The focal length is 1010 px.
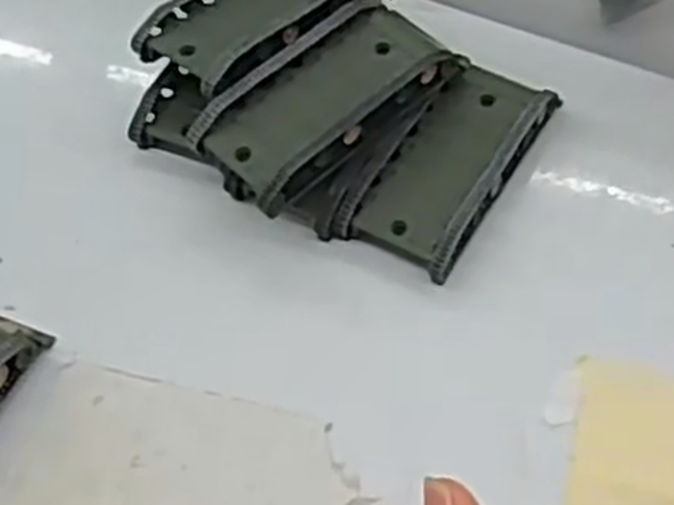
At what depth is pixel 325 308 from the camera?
0.344 m

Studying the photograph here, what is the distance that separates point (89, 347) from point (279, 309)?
6.2 centimetres

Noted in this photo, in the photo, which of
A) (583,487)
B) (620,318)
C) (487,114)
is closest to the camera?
(583,487)

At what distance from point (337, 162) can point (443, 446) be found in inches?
4.07

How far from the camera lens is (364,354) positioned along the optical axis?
333 mm

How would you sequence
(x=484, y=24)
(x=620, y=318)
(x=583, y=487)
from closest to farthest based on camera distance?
(x=583, y=487)
(x=620, y=318)
(x=484, y=24)

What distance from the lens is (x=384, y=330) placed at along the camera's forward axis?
1.105 feet

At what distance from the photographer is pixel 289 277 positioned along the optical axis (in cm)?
35.2

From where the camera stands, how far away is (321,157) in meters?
0.343

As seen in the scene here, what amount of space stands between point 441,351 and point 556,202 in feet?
0.244

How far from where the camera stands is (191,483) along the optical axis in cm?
31.2

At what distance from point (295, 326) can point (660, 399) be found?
4.75 inches

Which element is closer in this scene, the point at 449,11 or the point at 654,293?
the point at 654,293

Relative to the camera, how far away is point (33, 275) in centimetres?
36.1

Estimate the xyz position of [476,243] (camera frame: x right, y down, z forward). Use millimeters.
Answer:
(49, -3, 352)

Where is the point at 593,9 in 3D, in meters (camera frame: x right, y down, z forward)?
(0.109, -0.103, 0.413)

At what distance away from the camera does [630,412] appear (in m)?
0.314

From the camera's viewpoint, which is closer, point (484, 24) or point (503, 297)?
point (503, 297)

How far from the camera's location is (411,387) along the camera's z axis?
0.324m

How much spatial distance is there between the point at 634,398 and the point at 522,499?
50 millimetres

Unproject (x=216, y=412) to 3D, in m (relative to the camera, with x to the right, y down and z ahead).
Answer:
(-0.037, 0.049, 0.324)

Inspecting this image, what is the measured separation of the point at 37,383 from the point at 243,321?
6.6 centimetres

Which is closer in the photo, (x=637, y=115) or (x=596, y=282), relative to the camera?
(x=596, y=282)
